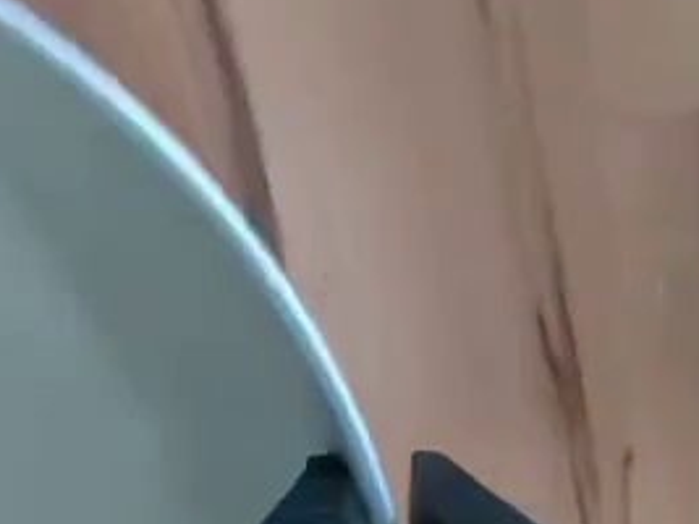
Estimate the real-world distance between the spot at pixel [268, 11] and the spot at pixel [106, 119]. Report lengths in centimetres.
2.7
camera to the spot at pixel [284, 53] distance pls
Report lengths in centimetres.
11.9
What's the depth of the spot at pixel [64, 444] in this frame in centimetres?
13.3
